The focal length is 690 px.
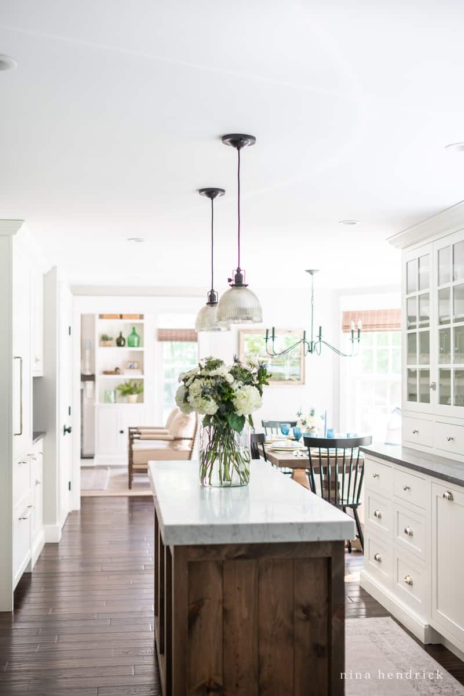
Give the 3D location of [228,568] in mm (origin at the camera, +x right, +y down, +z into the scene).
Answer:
(-13, 773, 2422)

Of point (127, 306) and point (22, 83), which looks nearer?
point (22, 83)

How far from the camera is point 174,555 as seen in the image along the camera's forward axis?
237 cm

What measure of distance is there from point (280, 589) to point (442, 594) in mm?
1454

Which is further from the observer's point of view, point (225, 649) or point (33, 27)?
point (225, 649)

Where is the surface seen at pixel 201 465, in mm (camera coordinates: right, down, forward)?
(-137, 530, 3109)

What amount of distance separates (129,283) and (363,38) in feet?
21.5

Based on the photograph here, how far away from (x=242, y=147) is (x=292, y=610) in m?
1.87

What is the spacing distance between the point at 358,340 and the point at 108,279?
294cm

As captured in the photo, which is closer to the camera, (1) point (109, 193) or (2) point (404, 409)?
(1) point (109, 193)

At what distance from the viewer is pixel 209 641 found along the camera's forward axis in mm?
2404

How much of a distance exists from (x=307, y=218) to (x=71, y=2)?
2.96m

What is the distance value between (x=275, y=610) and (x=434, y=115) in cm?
192

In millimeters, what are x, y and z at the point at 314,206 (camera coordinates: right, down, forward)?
(504, -867, 4234)

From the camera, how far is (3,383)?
170 inches

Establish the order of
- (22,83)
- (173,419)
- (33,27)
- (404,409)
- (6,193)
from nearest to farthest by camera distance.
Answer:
(33,27) → (22,83) → (6,193) → (404,409) → (173,419)

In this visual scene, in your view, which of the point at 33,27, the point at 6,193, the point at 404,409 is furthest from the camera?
the point at 404,409

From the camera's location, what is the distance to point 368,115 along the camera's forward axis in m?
2.62

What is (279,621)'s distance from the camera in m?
2.45

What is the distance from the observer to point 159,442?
33.4ft

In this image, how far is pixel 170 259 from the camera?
254 inches

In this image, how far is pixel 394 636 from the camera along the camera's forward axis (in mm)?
3783

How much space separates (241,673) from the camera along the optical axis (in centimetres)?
243
